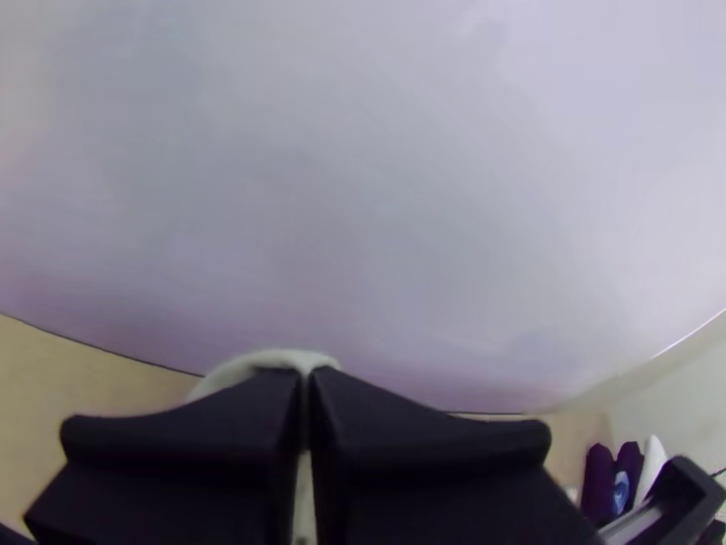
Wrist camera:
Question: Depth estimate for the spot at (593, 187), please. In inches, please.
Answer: 10 inches

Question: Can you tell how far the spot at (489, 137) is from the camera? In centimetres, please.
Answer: 22 centimetres

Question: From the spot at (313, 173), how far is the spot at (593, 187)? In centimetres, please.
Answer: 25 centimetres

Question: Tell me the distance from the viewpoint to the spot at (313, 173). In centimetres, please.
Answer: 23 centimetres

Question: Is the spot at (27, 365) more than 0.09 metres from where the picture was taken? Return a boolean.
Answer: true

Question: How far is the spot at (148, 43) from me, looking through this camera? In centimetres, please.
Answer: 14 centimetres

